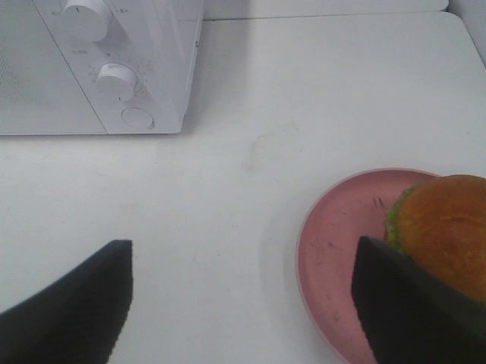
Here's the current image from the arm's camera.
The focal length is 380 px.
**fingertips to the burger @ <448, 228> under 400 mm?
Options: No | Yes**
Yes

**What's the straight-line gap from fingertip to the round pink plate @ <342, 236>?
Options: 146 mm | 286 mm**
286 mm

